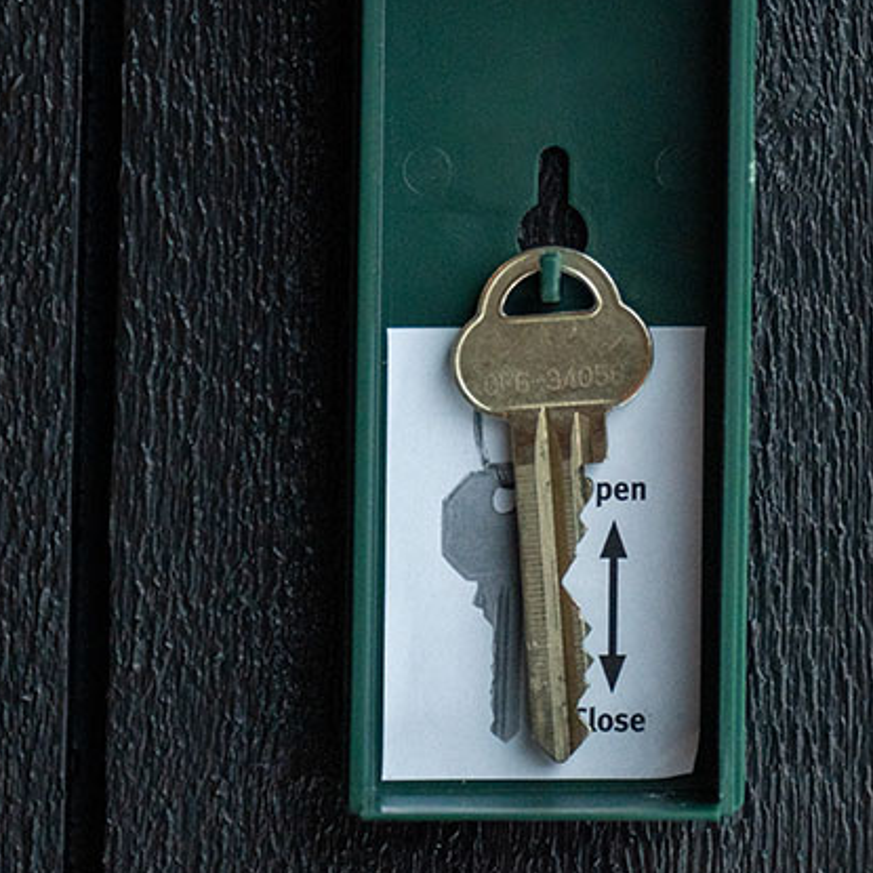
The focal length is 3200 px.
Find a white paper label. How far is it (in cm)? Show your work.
Pixel: (602, 585)
Edge pixels: (535, 775), (657, 329)
Size in pixels = sqrt((657 - 535)^2 + (775 - 329)^2) = 462 px
Real size ≈ 5.4 cm
Depth = focal length * real size / size in pixels = 3200 * 5.4 / 462 = 37.4 cm
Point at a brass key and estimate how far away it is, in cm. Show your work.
Pixel: (554, 453)
Edge pixels: (554, 251), (554, 760)
Size in pixels = 760 - 251 = 509 px
Real size ≈ 5.9 cm
Depth = focal length * real size / size in pixels = 3200 * 5.9 / 509 = 37.1 cm
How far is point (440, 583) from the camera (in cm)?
37.4
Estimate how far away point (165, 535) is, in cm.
38.1
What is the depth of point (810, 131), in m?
0.383
